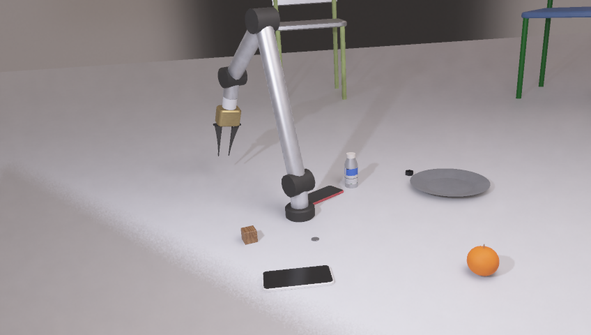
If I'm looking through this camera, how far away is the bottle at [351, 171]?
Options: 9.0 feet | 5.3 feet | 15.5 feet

5.3 feet

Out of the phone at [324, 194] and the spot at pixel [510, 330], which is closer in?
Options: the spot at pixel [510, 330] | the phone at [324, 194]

the spot at pixel [510, 330]

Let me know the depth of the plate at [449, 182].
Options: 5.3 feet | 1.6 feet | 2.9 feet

5.3 feet

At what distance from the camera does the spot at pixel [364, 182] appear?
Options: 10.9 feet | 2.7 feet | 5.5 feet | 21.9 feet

5.5 feet

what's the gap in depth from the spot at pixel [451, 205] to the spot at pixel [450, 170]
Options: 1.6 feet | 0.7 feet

0.7 feet

